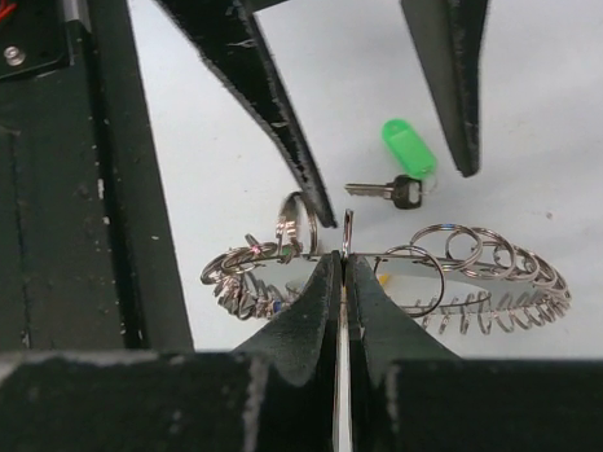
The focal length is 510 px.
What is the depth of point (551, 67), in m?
0.366
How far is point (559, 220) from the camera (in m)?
0.332
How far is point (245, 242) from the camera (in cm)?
34.0
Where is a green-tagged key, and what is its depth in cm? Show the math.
Position in the image: (418, 163)
Edge pixels: (390, 120), (428, 177)
Span in the image = √((428 − 390)² + (177 − 120)²) = 69 px
Actual span ≈ 4.8 cm
Depth = focal length × actual span / span in the image = 510 × 4.8 / 69 = 35.5 cm
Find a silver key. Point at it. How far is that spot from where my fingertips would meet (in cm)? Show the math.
Where the fingertips would meet: at (344, 263), depth ≈ 14.9 cm
Silver key: at (404, 193), depth ≈ 34.1 cm
Ahead = object depth − fingertip depth = 34.1 − 14.9 = 19.2 cm
Right of the fingertips ≈ 3.9 cm
Down from the fingertips ≈ -2.5 cm
Total distance = √(ahead² + right² + down²) = √(19.2² + 3.9² + (-2.5)²) = 19.8 cm
